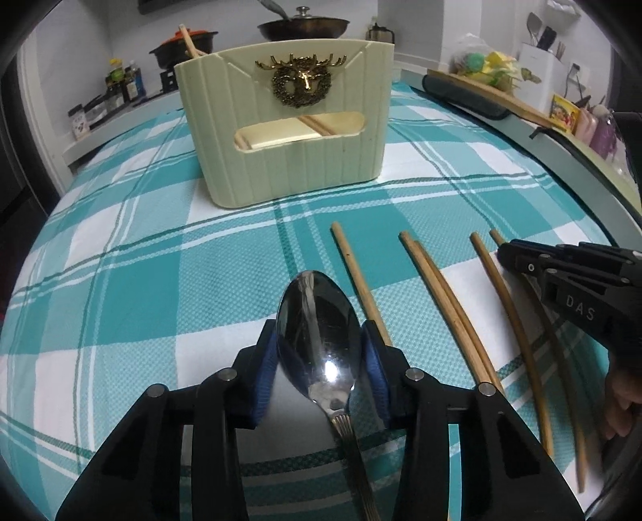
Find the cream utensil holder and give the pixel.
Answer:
(281, 132)

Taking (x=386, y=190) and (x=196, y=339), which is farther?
(x=386, y=190)

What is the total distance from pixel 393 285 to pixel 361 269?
0.070 feet

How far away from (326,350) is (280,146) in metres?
0.14

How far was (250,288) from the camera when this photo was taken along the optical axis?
0.14 metres

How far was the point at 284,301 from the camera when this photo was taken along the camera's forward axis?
0.384 feet

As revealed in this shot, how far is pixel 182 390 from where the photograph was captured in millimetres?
71

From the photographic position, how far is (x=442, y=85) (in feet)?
1.31

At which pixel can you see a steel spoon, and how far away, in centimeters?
(319, 332), 10.3 centimeters

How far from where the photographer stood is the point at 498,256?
15.1cm

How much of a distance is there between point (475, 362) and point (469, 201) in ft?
0.51

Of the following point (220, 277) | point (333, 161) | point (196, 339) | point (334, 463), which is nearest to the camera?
point (334, 463)

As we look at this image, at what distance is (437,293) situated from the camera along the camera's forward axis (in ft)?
0.43

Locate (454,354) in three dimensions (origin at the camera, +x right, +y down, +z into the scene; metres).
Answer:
(0.072, 0.047, 0.112)

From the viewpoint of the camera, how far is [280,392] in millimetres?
104

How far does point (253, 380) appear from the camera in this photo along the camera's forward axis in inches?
3.03

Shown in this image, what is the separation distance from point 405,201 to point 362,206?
1.49 inches

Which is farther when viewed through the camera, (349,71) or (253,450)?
(349,71)

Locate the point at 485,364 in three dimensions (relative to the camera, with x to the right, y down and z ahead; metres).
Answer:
(0.089, 0.053, 0.103)
